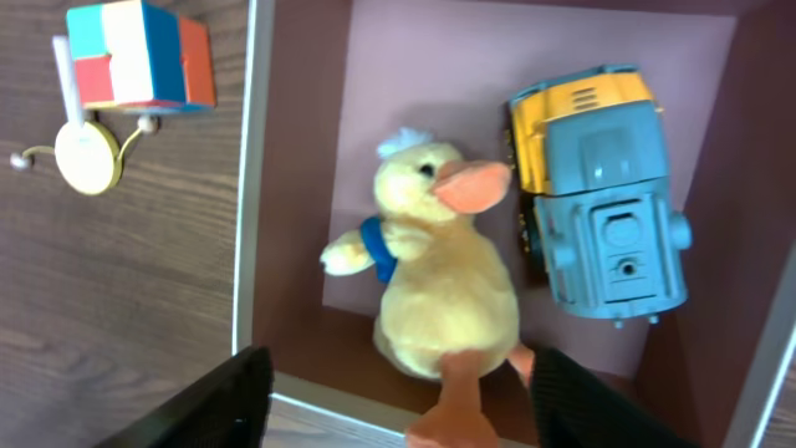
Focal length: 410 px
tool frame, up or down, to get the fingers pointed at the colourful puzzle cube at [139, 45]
up
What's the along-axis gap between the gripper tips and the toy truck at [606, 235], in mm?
61 mm
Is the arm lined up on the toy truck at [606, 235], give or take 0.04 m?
no
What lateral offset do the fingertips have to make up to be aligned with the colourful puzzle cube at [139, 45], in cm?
left by 13.3 cm
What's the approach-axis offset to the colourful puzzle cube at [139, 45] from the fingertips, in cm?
15.4 cm
